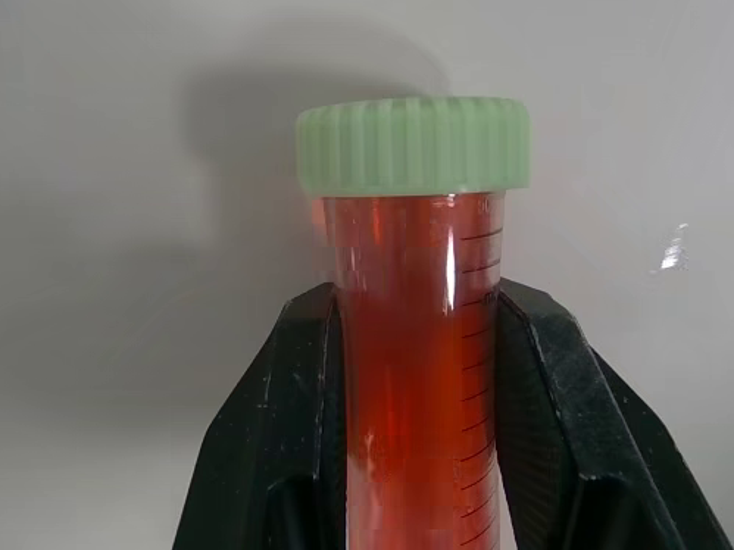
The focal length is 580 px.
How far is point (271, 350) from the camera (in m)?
0.07
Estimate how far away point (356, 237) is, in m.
0.08
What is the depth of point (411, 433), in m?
0.08
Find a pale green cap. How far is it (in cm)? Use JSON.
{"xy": [414, 147], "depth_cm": 7.5}
